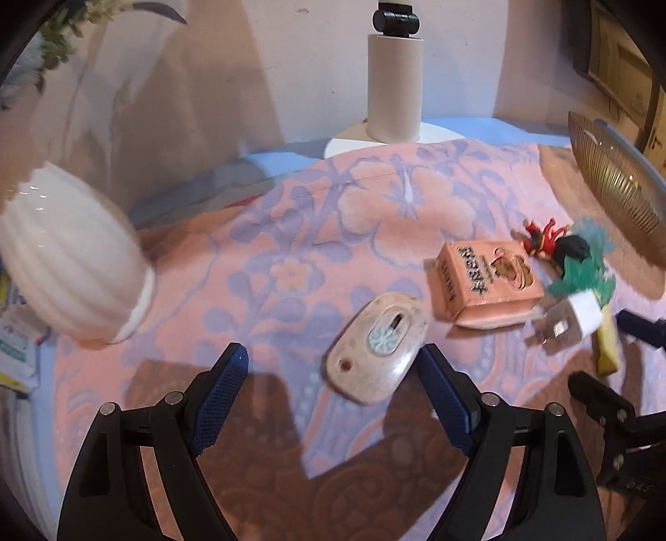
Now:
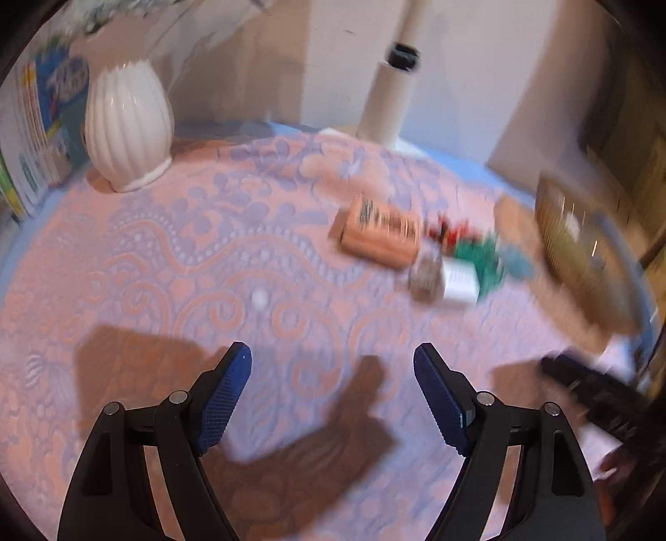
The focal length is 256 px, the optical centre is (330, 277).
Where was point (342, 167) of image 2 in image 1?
[397, 198]
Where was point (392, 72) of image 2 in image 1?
[393, 43]
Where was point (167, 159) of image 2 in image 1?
[148, 273]
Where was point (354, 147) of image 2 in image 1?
[389, 159]
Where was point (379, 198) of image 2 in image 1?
[462, 228]
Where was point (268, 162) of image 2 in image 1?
[292, 228]
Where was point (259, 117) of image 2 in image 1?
[233, 154]
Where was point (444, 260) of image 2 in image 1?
[568, 295]
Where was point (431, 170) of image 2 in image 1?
[479, 155]
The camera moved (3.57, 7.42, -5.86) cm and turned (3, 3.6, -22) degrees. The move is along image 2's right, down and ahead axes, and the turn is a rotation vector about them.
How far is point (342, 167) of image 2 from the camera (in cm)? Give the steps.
In image 1: (397, 198)
Lens distortion: too large to triangulate
Estimated depth ≈ 21.6 cm
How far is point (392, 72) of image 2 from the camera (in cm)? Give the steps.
In image 1: (393, 43)
Lens distortion: too large to triangulate
Estimated depth ≈ 19.2 cm
